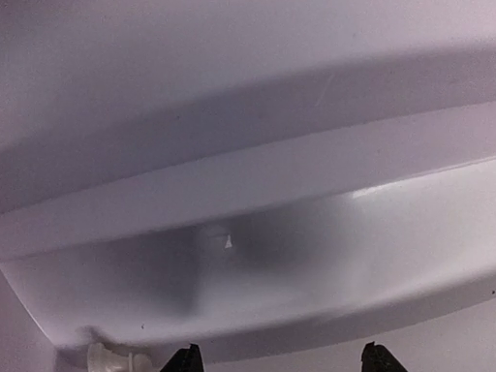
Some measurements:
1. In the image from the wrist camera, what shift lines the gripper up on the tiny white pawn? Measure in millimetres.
left: 71, down: 24
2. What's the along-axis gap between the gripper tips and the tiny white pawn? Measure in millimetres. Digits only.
11
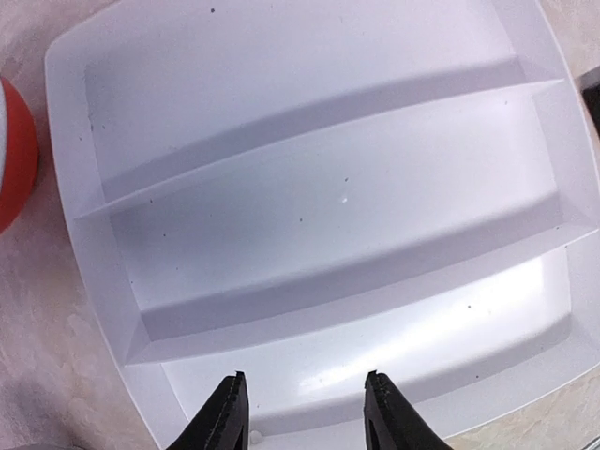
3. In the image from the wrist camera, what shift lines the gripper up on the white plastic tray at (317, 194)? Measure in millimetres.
right: 7, up: 29
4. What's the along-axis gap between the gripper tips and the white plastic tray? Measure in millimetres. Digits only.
92
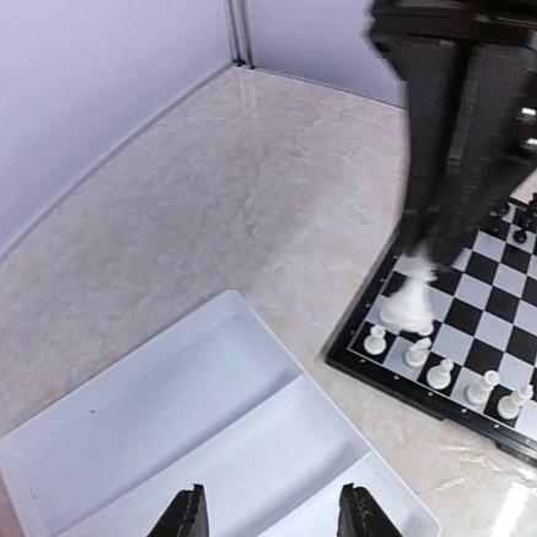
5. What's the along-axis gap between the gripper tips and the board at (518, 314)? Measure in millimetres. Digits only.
249
